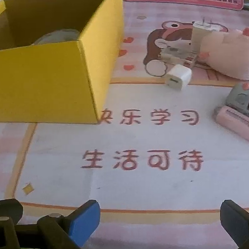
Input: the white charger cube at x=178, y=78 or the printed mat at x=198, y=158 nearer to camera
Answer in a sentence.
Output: Between the white charger cube at x=178, y=78 and the printed mat at x=198, y=158, the one closer to the camera is the printed mat.
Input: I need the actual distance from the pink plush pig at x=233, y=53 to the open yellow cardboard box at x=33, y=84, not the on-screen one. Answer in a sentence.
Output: Measured point to point, the pink plush pig at x=233, y=53 and the open yellow cardboard box at x=33, y=84 are 26 cm apart.
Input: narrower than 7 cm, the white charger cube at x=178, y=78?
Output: Yes
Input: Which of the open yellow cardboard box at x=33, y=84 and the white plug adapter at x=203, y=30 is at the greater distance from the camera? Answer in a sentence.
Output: Looking at the open yellow cardboard box at x=33, y=84 and the white plug adapter at x=203, y=30, the one further back is the white plug adapter.
